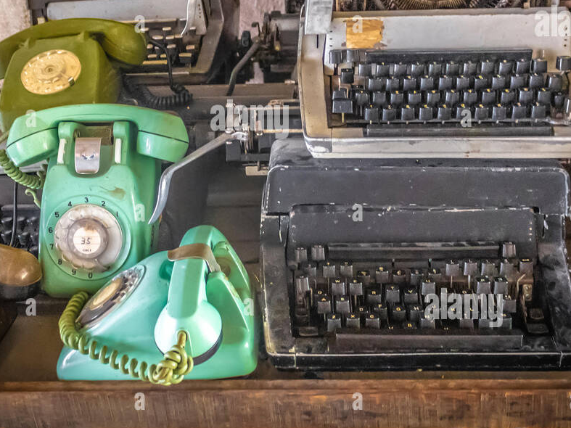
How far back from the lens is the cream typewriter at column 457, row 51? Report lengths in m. approximately 0.906m
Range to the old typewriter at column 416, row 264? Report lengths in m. approximately 0.870m
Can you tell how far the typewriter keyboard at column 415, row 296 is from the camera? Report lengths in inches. approximately 33.0in
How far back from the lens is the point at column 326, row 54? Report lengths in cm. approximately 92.3cm
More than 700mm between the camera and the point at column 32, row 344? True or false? true
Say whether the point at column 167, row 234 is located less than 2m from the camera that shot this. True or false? true
